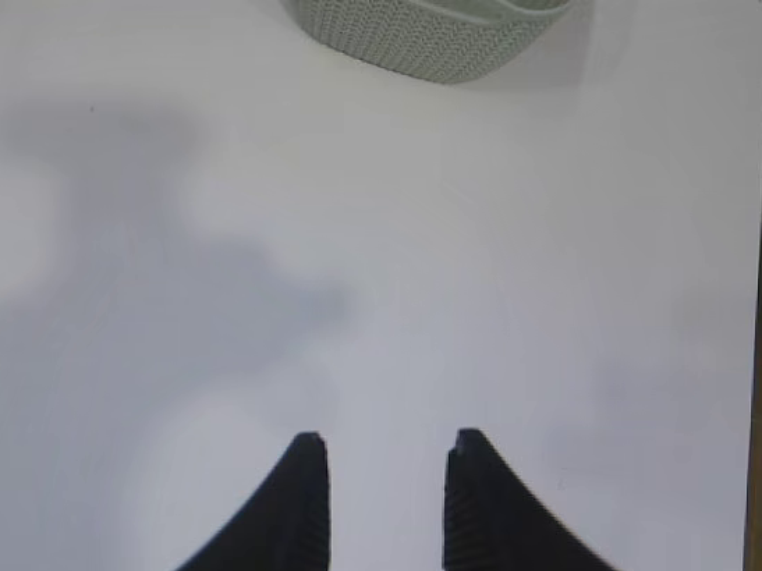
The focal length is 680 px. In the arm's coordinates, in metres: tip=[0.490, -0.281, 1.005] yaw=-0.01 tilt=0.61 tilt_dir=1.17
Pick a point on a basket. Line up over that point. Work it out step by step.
Basket: pixel (439, 41)
Going straight down, the gripper lands at: (259, 418)
Offset right in the picture ≈ 0.082 m
Offset up in the picture ≈ 0.187 m
Picture right, in the arm's axes = (cos(yaw), sin(yaw)) = (cos(-0.01), sin(-0.01)) = (1.000, -0.010)
Picture up, in the arm's axes = (-sin(yaw), cos(yaw)) = (0.010, 1.000)
Move = offset right × picture right + offset up × picture up = 0.082 × (1.000, -0.010) + 0.187 × (0.010, 1.000) = (0.084, 0.186) m
New position = tip + move = (0.490, -0.281) + (0.084, 0.186) = (0.574, -0.095) m
Length of the move = √(0.084² + 0.186²) = 0.204 m
Lined up before the move (within 0.02 m)? 0.204 ≥ 0.02, so no
